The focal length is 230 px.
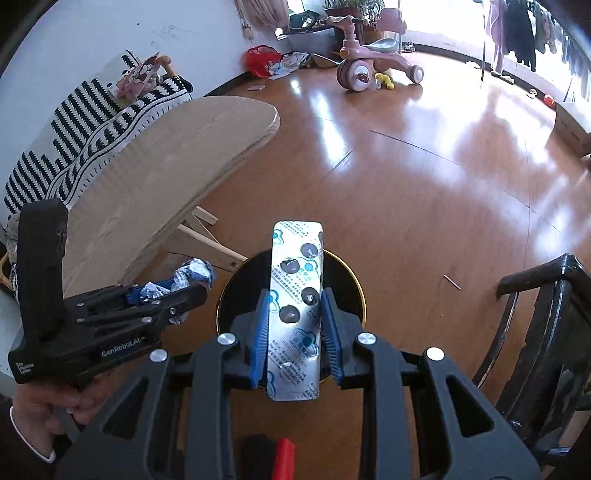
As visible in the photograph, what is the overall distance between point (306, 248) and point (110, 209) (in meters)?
0.377

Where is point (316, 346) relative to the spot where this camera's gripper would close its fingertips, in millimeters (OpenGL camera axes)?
(9, -19, 17)

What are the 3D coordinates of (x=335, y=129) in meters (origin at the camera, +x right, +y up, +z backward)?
(0.189, 0.546, -0.988)

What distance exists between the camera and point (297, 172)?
2.872ft

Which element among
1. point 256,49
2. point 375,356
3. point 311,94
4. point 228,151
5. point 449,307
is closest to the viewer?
point 375,356

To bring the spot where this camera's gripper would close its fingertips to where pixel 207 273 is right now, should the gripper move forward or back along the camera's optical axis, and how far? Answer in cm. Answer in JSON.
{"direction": "forward", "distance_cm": 4.9}

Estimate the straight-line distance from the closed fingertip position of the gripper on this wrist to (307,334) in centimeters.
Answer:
2.1

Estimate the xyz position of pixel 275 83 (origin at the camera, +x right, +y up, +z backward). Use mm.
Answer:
(-181, 1361, -1589)

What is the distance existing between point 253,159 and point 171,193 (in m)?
0.817

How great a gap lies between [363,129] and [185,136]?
2.816 ft

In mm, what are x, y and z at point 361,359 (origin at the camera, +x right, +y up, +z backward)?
(23, -41, -69)

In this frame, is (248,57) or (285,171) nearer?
(285,171)

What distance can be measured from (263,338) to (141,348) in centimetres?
7.4

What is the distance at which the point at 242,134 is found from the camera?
28.3 centimetres

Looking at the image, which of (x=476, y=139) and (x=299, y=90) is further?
(x=299, y=90)

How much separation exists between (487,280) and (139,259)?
0.795m

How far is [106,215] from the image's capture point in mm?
294

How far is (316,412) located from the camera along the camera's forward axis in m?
0.439

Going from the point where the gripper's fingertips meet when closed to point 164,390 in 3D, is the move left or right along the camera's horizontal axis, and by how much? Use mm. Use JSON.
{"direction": "left", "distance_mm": 42}

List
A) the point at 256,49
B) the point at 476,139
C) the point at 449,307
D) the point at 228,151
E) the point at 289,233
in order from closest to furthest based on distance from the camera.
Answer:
the point at 289,233 < the point at 228,151 < the point at 449,307 < the point at 476,139 < the point at 256,49

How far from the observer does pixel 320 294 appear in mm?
124

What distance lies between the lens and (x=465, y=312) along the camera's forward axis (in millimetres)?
465

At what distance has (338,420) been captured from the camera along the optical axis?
16.44 inches

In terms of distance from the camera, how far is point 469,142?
0.771 metres

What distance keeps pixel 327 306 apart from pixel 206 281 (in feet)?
0.379

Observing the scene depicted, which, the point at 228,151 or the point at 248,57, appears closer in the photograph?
the point at 228,151

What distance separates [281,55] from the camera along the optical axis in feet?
5.474
